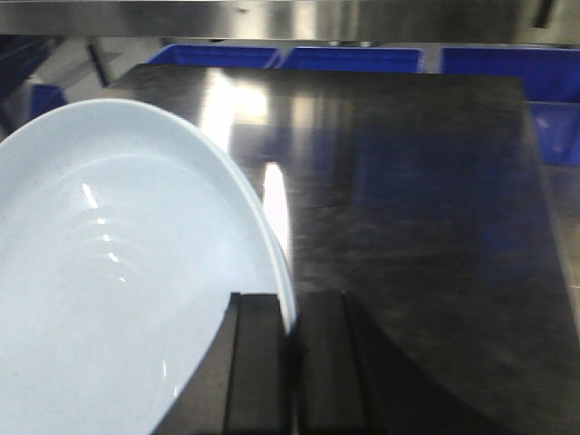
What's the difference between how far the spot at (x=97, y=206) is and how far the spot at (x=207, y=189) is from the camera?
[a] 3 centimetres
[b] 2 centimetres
a
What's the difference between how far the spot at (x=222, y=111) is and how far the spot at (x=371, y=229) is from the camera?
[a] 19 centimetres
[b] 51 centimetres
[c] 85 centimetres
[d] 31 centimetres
a
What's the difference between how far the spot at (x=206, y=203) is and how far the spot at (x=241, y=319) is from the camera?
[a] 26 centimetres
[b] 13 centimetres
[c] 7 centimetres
c
